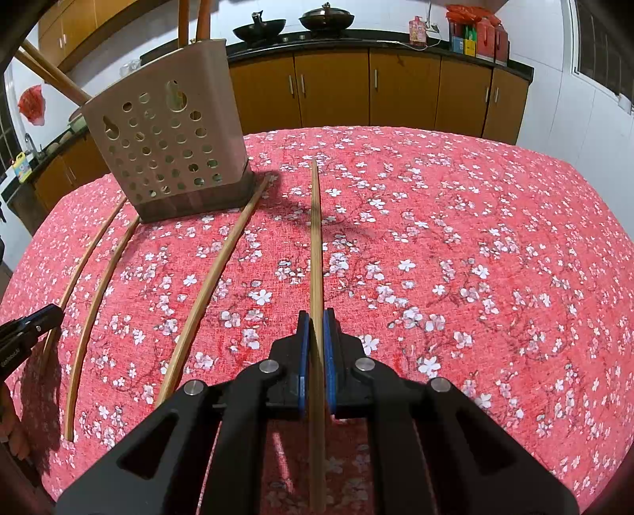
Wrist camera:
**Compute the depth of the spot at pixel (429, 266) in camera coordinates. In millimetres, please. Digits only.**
148

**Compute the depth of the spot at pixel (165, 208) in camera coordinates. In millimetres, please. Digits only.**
200

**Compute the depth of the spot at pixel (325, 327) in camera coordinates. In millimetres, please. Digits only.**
106

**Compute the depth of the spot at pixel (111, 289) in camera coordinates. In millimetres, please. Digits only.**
155

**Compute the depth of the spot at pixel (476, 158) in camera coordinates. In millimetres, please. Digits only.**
248

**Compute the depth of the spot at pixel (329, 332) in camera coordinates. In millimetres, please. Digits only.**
101

